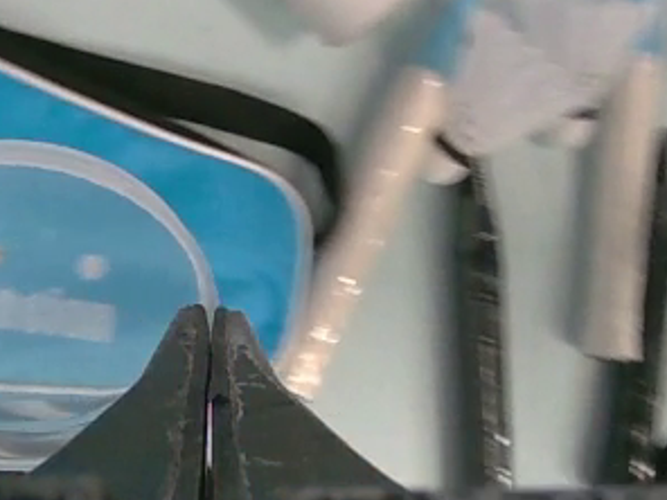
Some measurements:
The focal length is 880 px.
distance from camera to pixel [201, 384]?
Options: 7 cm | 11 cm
11 cm
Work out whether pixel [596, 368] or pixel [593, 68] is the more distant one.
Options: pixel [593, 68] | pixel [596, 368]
pixel [596, 368]
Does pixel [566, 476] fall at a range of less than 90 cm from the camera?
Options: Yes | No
Yes
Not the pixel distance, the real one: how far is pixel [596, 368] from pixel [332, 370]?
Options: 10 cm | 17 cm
17 cm
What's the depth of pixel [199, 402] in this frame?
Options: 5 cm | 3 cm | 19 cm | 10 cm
10 cm
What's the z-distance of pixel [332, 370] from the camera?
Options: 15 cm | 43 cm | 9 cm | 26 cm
43 cm
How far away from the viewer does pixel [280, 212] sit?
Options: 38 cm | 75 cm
38 cm
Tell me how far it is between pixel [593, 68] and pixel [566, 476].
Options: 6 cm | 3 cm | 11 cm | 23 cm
23 cm
